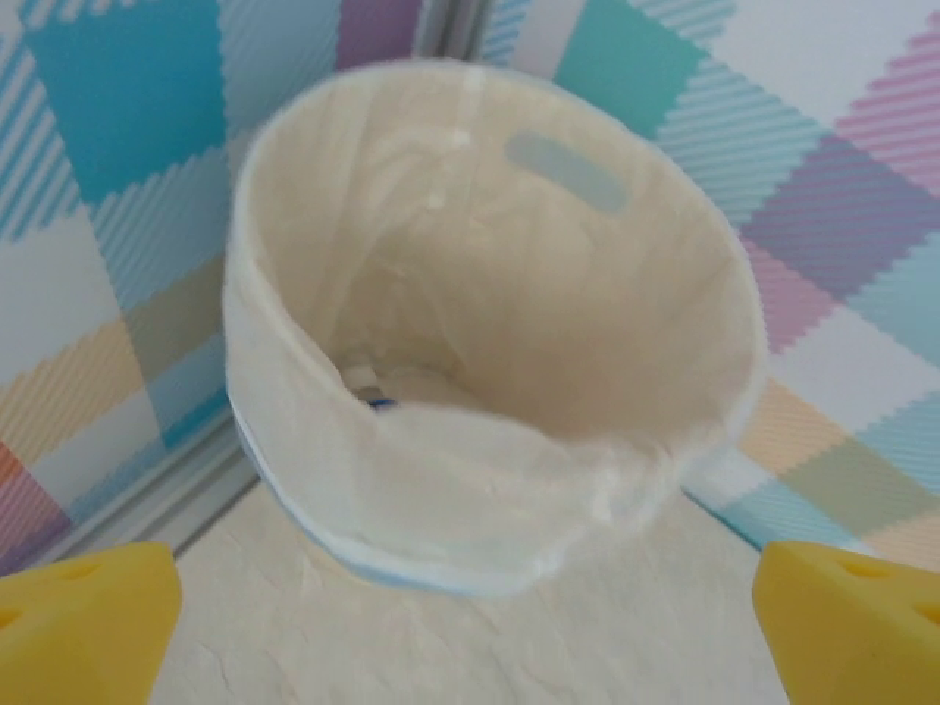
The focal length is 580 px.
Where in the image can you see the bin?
483,485
